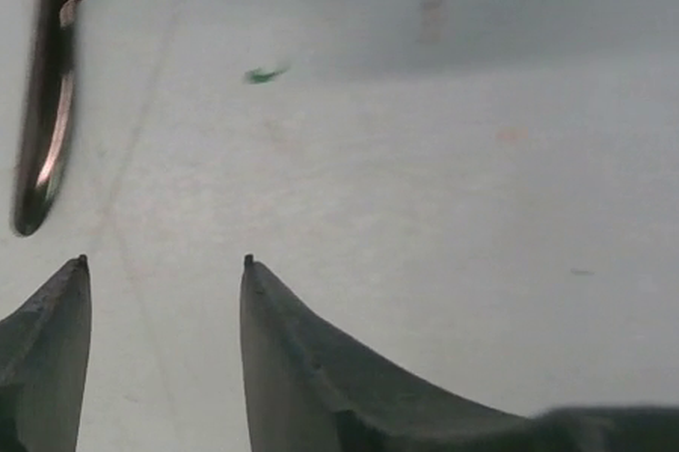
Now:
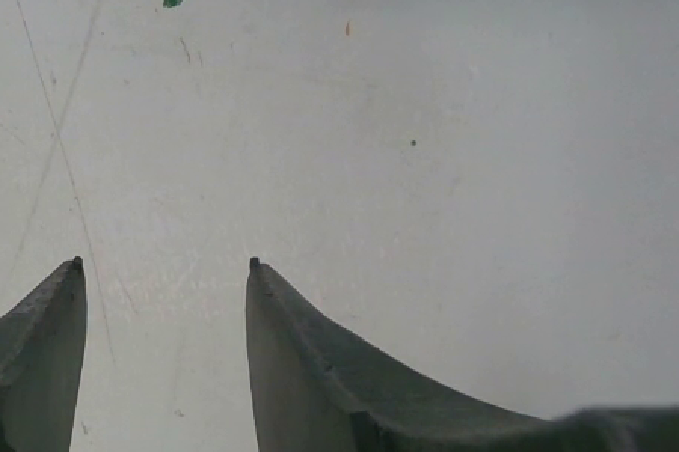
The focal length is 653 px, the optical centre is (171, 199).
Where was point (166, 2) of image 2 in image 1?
[251, 76]
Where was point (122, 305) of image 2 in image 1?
[190, 386]
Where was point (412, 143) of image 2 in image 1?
[580, 274]
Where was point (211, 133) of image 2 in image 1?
[308, 232]
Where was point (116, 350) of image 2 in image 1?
[182, 424]
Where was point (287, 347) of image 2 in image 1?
on the gripper
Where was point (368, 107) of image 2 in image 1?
[526, 228]
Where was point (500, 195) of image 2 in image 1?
out of view
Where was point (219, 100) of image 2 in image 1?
[320, 197]
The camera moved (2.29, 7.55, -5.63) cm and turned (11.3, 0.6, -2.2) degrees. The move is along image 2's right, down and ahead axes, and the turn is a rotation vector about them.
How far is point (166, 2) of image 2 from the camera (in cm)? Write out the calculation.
In image 1: (251, 76)
Lens distortion: small
Without the rotation = (251, 76) rotated by (-11.3, -0.6, 2.2) degrees = (245, 209)
Disparity in y = 209 - 2 = 207 px
Pixels from centre = 209 - 199 = 10 px
Depth = (focal length × move down - pixels from centre × move ahead) / disparity = (653 × 7.55 - 10 × (-5.63)) / 207 = (4930.15 - (-56.3)) / 207 = 4986.45 / 207 = 24.1 cm
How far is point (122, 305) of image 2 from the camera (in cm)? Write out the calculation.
In image 1: (190, 386)
Lens distortion: small
Without the rotation = (190, 386) rotated by (-11.3, -0.6, 2.2) degrees = (174, 536)
Disparity in y = 536 - 305 = 231 px
Pixels from centre = 536 - 199 = 337 px
Depth = (focal length × move down - pixels from centre × move ahead) / disparity = (653 × 7.55 - 337 × (-5.63)) / 231 = (4930.15 - (-1897.31)) / 231 = 6827.46 / 231 = 29.6 cm
